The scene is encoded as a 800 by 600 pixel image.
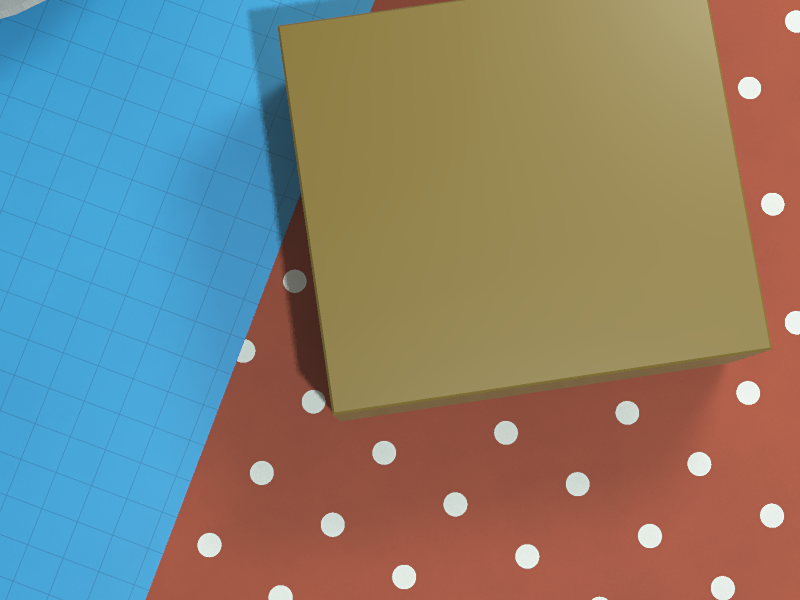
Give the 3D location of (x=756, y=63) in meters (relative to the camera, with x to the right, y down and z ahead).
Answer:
(0.147, -0.098, 0.567)

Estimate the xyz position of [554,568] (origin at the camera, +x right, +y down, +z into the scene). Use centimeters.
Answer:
(6.1, 10.6, 54.2)

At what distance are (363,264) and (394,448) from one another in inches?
3.71

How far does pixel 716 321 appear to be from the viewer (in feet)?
1.59

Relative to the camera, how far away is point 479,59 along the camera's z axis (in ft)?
1.63

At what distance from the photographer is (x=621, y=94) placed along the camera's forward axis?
0.49 metres

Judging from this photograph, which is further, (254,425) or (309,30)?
(254,425)

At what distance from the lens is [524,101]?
1.624ft

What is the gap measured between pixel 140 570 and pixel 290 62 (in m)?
0.21

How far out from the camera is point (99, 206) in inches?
21.99

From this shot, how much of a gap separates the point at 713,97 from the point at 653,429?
0.14 metres

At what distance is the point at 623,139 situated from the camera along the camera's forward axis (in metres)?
0.49

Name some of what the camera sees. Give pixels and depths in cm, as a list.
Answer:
- box [518, 198]: 49.1 cm

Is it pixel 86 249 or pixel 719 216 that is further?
pixel 86 249

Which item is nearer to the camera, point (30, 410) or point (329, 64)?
point (329, 64)

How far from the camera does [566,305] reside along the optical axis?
48.6 cm

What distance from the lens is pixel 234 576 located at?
21.32 inches

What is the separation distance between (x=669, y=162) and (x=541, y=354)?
3.28 inches
